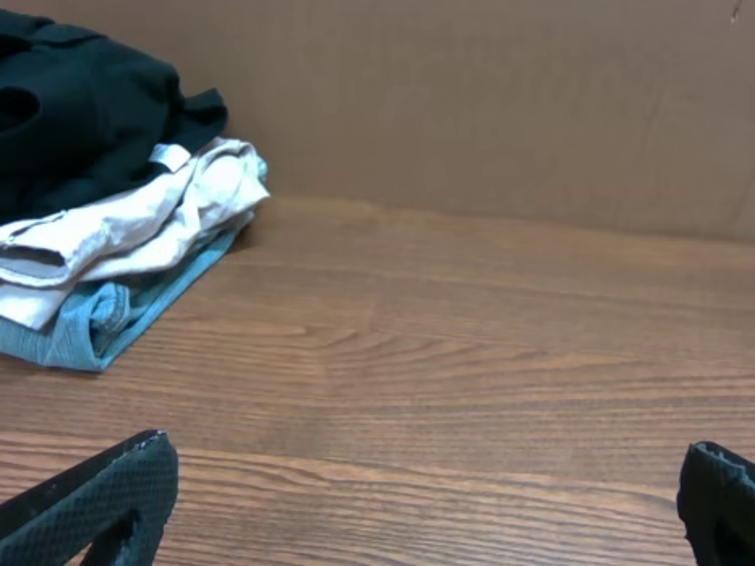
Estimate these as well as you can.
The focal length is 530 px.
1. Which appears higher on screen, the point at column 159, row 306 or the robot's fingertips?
the point at column 159, row 306
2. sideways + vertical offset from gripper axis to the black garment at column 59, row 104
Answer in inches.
left 9.3 / up 0.9
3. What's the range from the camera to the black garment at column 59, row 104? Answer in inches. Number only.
13.0
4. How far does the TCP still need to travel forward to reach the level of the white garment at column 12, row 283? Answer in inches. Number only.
7.7
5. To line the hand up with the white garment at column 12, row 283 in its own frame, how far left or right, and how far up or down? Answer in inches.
left 9.5 / down 2.5
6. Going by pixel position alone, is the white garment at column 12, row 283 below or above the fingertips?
above
